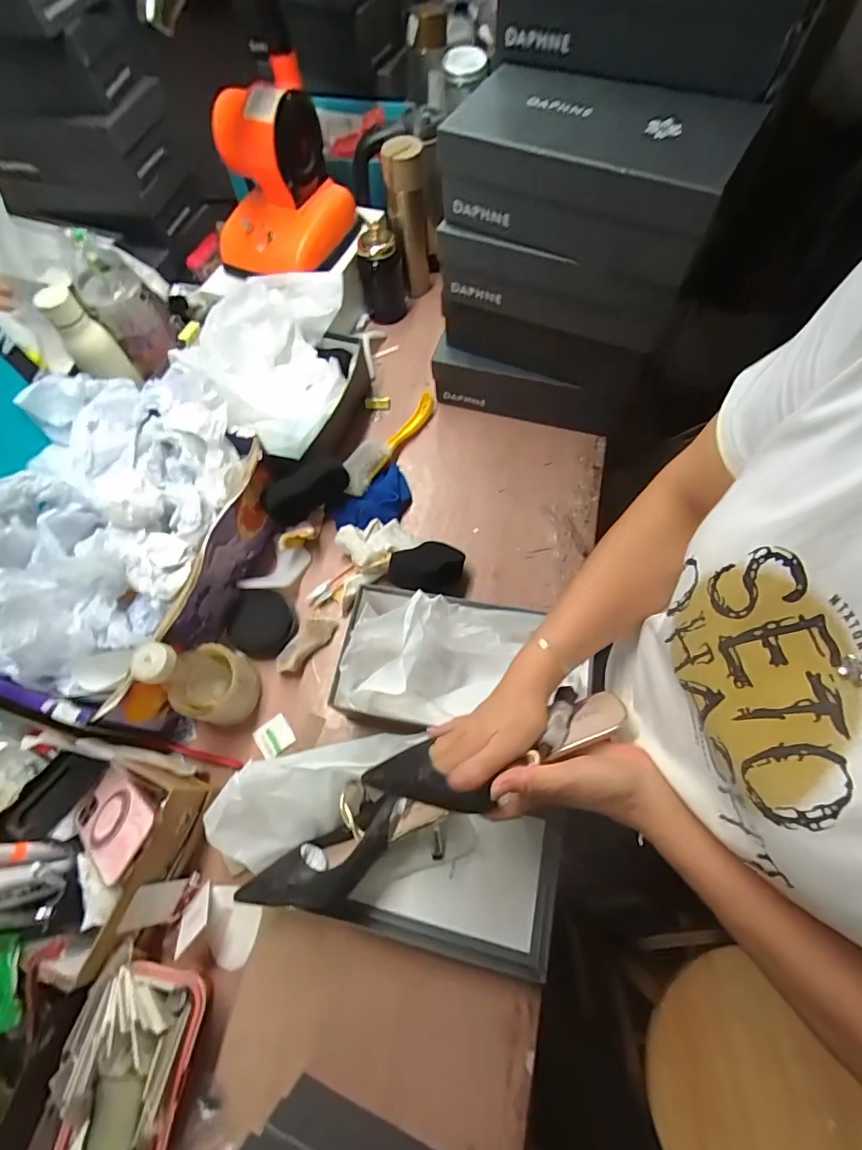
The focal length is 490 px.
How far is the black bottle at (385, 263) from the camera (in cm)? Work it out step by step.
Edge pixels: (372, 222), (390, 325)
Real size ≈ 19.0 cm
Apparent size = sqrt((390 - 372)^2 + (325 - 222)^2) = 105 px
Distance from the camera = focal length * real size / apparent size = 490 * 19.0 / 105 = 88.7 cm
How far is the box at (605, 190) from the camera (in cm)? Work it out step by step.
Edge pixels: (438, 133), (728, 181)
Real size ≈ 32.0 cm
Apparent size = sqrt((728 - 438)^2 + (181 - 133)^2) = 294 px
Distance from the camera = focal length * real size / apparent size = 490 * 32.0 / 294 = 53.3 cm
